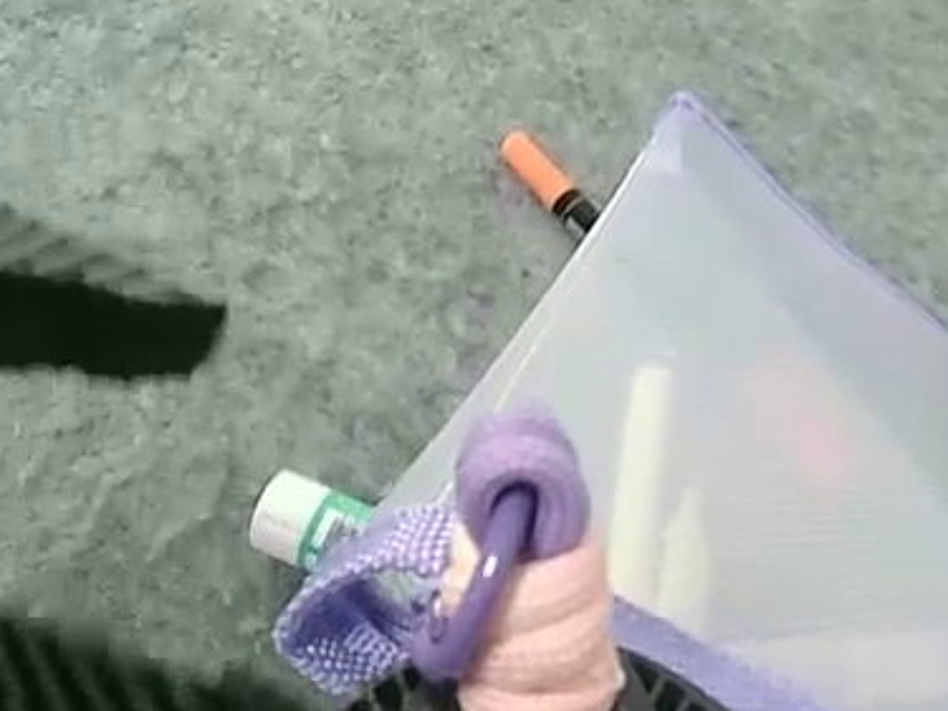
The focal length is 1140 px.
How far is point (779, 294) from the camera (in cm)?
32.6
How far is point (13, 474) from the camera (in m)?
0.280
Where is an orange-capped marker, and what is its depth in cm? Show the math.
Pixel: (529, 160)
Opposite edges: (506, 137), (590, 228)
Size in pixels = √((590 − 506)² + (228 − 137)²) = 124 px
True size ≈ 3.9 cm
Depth = focal length × true size ÷ size in pixels = 1140 × 3.9 ÷ 124 = 35.9 cm
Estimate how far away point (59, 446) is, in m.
0.285
